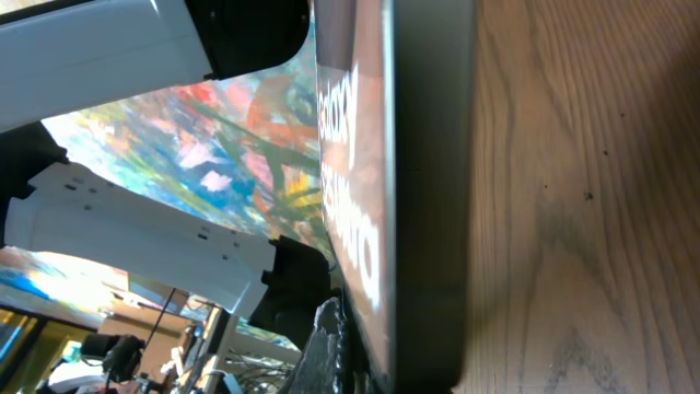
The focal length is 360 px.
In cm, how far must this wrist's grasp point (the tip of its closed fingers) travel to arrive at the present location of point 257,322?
24.7

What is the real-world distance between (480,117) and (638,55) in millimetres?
173

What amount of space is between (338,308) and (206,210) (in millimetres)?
1524

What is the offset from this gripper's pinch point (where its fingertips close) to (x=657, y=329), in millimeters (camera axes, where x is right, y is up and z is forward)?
(168, -38, 95)

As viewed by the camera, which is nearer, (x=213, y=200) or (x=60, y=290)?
(x=213, y=200)

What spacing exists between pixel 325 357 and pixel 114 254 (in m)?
0.28

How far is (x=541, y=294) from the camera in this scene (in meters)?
0.26

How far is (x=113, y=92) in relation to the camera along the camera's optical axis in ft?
0.71

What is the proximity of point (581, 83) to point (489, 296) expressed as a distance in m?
0.20

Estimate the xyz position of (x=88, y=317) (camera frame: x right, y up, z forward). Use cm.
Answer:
(-289.7, -137.0, 393.1)

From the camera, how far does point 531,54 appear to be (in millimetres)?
387

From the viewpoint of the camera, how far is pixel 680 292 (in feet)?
0.61

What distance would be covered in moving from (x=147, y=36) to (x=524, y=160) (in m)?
0.32

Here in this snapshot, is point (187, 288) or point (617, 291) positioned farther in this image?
point (187, 288)

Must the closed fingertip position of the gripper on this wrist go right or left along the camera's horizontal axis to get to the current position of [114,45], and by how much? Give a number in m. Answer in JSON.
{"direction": "left", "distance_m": 0.133}

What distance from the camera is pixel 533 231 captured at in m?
0.29

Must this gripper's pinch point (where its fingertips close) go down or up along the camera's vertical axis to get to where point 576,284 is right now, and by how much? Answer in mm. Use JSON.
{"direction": "down", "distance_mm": 25}

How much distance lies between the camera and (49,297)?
12.288ft

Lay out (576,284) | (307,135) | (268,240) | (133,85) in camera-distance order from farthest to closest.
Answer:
1. (307,135)
2. (268,240)
3. (576,284)
4. (133,85)

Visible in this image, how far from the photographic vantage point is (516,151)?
346 millimetres

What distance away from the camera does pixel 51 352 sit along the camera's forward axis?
4.48m

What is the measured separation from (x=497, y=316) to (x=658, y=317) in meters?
0.11

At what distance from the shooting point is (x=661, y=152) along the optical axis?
0.734 ft

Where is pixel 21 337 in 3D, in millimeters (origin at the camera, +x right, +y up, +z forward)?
(-4069, -1776, 4400)

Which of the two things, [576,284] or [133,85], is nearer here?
[133,85]

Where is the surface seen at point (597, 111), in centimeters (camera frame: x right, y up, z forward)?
(20.0, 6.7, 28.0)

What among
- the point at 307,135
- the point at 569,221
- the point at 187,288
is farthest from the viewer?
the point at 307,135
